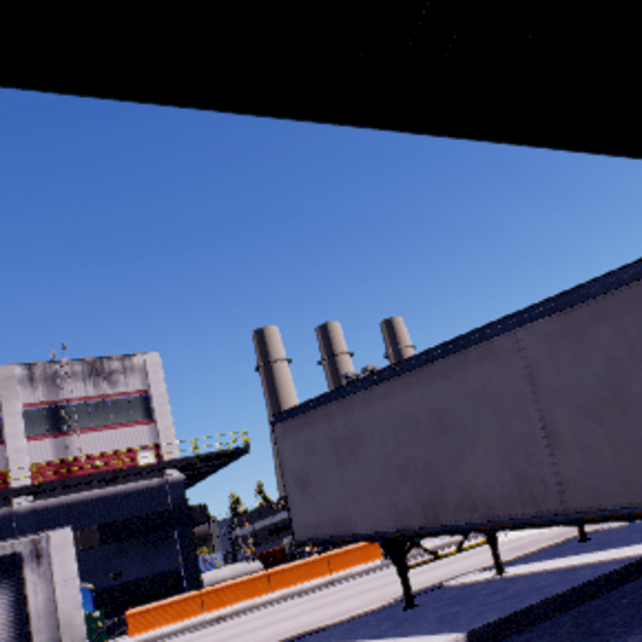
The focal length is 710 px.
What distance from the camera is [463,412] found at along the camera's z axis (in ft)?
34.6

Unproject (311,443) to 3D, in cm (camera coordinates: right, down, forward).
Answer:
(-16, 250, 1445)

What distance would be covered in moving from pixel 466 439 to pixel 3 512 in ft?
108

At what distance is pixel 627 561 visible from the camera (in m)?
10.4

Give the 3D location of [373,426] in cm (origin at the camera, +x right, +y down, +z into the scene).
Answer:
(96, 187, 1257)

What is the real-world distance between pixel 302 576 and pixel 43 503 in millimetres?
14283

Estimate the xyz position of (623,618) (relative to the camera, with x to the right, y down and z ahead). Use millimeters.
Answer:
(4000, 3928, 9214)

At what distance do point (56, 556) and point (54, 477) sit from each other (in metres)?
9.62

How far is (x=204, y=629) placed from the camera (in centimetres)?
2591

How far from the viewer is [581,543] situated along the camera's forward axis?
48.9 feet

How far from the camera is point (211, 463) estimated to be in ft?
140

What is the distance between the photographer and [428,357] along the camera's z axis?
1114 cm

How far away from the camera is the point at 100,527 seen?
37.4 metres

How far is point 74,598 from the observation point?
29.4m

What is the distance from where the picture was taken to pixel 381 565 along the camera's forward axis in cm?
3146
